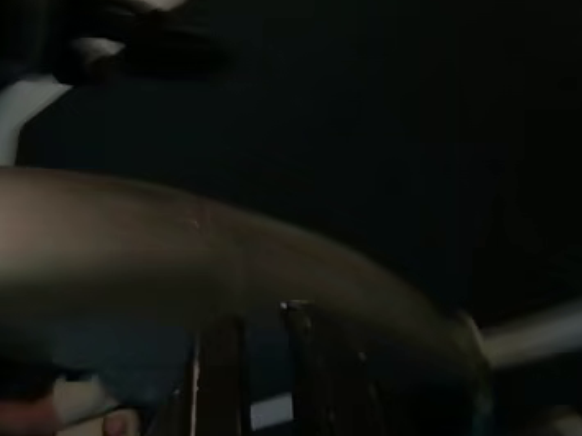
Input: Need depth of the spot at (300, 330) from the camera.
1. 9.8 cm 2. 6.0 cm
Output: 1
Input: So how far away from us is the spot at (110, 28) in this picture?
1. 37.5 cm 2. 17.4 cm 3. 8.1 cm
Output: 1
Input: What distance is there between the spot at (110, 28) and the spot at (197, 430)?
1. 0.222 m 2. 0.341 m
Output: 2
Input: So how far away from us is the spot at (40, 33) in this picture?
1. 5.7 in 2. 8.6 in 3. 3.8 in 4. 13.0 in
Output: 4
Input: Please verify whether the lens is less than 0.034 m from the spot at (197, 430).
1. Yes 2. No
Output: 2
